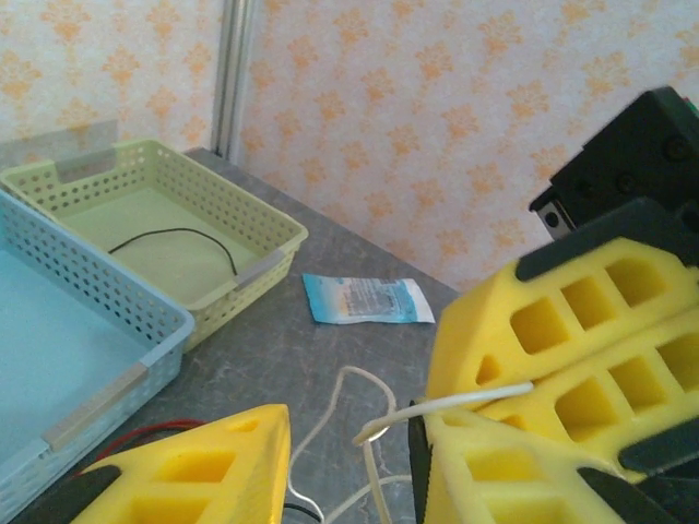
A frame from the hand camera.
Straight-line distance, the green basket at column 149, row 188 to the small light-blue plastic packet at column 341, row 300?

about 34.4 centimetres

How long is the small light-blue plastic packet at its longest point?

about 17.3 centimetres

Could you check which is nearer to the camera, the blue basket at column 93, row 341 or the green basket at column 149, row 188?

the blue basket

